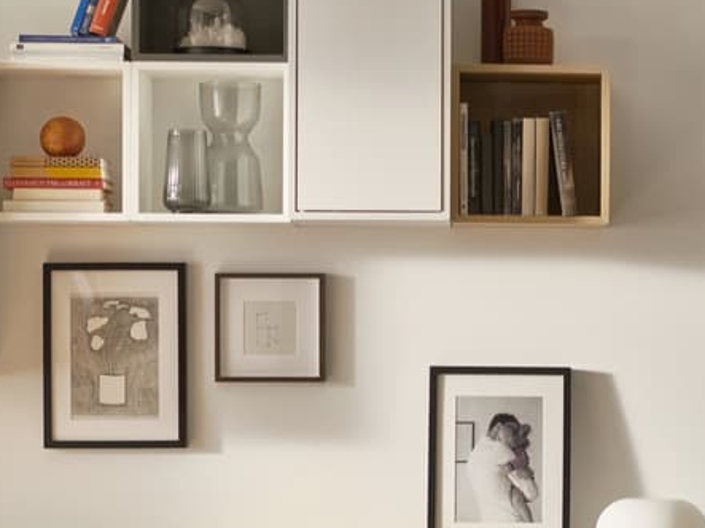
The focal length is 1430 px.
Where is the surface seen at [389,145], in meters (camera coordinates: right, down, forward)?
(0.08, -0.25, 3.07)

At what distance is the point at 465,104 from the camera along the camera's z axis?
3.26 m

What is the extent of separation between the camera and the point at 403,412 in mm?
3356

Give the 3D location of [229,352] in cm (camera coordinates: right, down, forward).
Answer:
(-29, 21, 335)

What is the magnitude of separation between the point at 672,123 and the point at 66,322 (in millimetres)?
1497

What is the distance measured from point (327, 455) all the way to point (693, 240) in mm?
998

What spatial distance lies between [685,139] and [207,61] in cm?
113

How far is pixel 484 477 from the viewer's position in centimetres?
332

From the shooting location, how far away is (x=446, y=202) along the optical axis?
3059mm

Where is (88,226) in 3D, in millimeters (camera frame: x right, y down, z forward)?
(-621, -88, 3381)

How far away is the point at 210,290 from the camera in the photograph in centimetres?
338

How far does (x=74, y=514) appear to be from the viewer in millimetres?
3380

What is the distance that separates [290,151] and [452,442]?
80cm

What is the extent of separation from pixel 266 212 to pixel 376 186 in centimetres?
39

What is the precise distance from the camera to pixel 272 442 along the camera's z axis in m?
3.36

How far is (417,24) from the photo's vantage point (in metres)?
3.07

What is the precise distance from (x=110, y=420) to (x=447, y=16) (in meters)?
1.22

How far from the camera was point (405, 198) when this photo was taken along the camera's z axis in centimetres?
306
